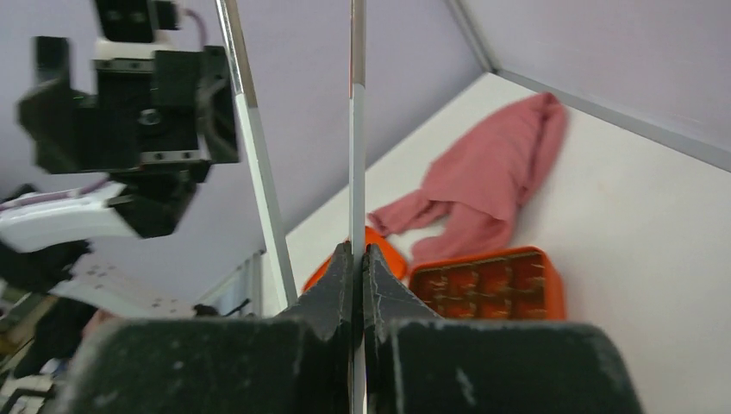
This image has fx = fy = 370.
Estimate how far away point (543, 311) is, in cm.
39.1
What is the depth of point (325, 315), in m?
0.079
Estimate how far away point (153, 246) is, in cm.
90.5
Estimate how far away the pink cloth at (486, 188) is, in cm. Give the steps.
Physical span ~ 31.2 cm
Opposite edges: (412, 251), (566, 122)
Apparent span = sqrt((566 - 412)**2 + (251 - 122)**2) = 201 px
Distance = focal length * physical span / apparent span = 370 * 31.2 / 201 = 57.4 cm
